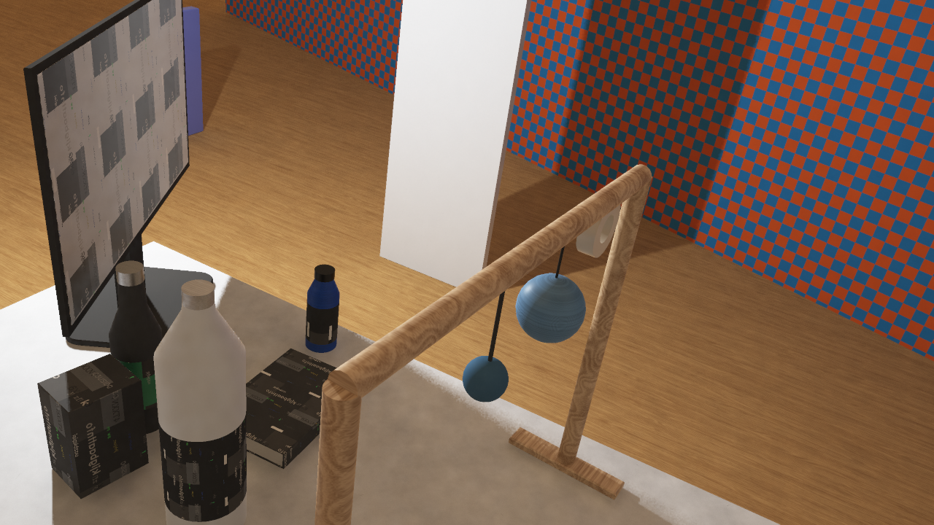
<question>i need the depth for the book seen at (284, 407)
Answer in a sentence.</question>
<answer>I'd say 1040 mm.</answer>
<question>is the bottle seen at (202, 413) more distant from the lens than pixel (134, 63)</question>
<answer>No</answer>
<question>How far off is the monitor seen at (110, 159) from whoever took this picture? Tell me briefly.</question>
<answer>Looks like 1012 mm.</answer>
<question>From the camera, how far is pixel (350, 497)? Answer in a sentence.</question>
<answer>That's 508 mm.</answer>
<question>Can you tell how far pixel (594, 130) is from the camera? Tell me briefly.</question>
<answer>Around 3589 mm.</answer>
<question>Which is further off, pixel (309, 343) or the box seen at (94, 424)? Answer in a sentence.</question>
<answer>Pixel (309, 343) is further away.</answer>
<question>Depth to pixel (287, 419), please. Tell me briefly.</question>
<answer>1020 mm or so.</answer>
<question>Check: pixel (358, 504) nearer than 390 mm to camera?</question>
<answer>No</answer>
